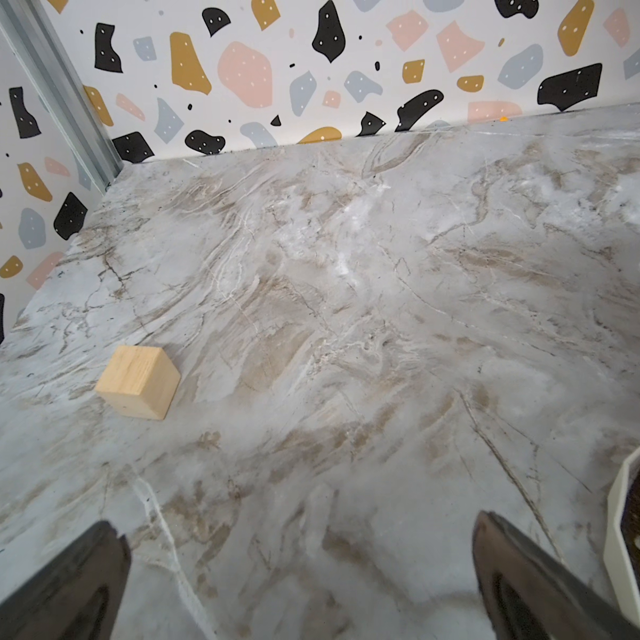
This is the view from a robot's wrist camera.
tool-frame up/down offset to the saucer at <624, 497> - 3.0 cm down.
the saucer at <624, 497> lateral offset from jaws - 12.9 cm to the right.
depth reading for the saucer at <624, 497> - 14.1 cm.
